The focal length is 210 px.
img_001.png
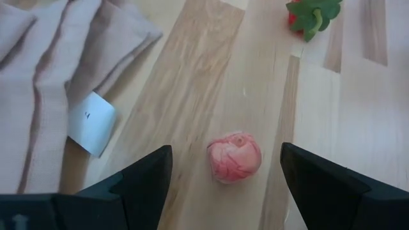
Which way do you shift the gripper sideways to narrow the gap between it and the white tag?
left
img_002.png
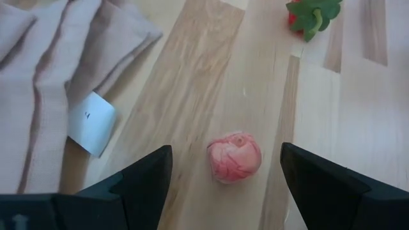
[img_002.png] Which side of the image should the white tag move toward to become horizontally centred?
right
